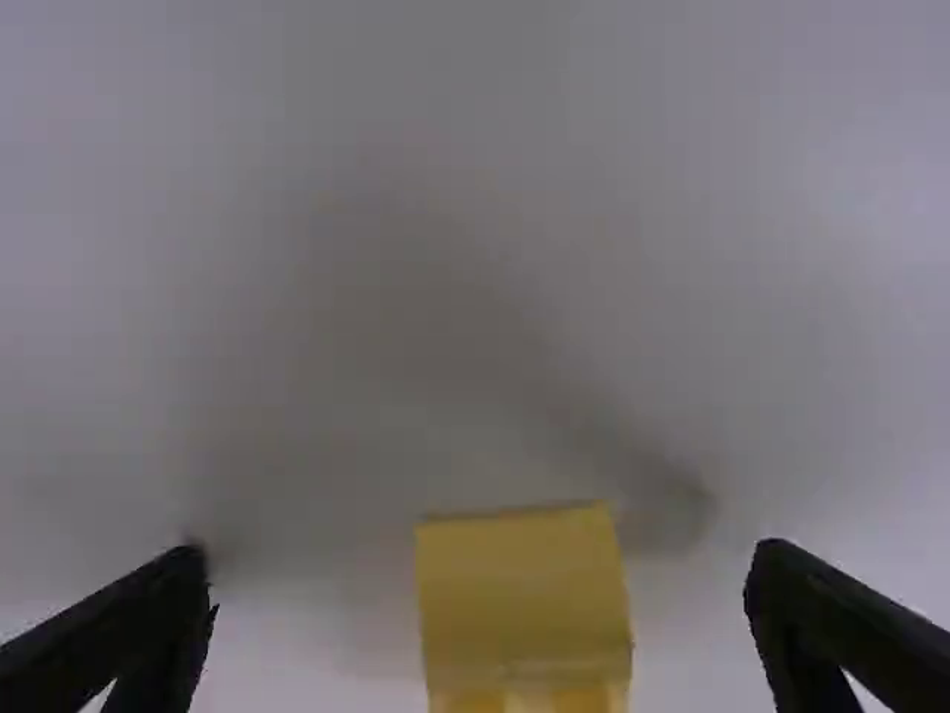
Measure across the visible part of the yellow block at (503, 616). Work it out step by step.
Actual span ≈ 3.2 cm
Opposite edges: (422, 624), (626, 605)
Apparent span = √((626 − 422)² + (624 − 605)²) = 205 px
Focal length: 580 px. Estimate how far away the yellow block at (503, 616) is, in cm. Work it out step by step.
Distance from the camera = focal length × actual span ÷ apparent span = 580 × 3.2 ÷ 205 = 9.1 cm
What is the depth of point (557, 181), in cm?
6.9
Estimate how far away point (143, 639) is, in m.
0.078
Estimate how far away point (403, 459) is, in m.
0.089
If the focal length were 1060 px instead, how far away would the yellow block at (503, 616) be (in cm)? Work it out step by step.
Distance from the camera = focal length × actual span ÷ apparent span = 1060 × 3.2 ÷ 205 = 16.5 cm
